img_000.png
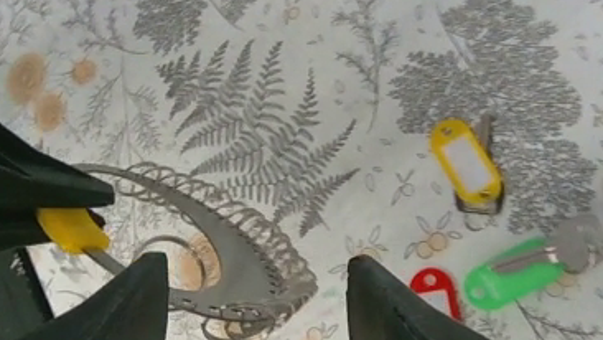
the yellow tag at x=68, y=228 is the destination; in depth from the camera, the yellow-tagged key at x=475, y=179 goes closer
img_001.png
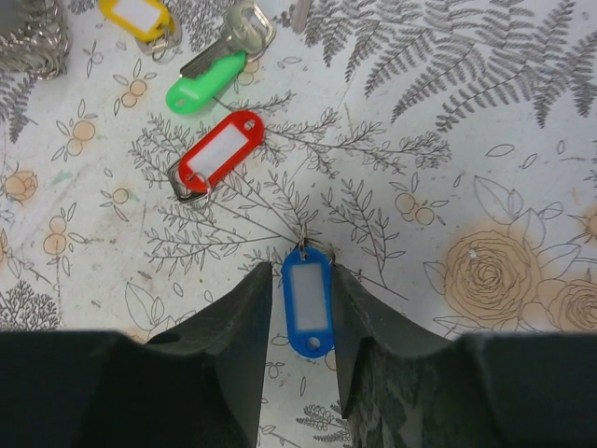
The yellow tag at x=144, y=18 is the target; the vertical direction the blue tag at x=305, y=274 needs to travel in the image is up.
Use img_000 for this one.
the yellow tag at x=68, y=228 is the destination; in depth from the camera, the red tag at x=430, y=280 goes closer
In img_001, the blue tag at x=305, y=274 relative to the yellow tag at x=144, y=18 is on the right.
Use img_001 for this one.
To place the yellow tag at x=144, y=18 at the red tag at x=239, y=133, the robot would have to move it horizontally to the right in the image.
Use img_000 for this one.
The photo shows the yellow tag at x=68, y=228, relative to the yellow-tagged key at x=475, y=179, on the left.
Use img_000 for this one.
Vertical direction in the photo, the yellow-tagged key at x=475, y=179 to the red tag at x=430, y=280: down.
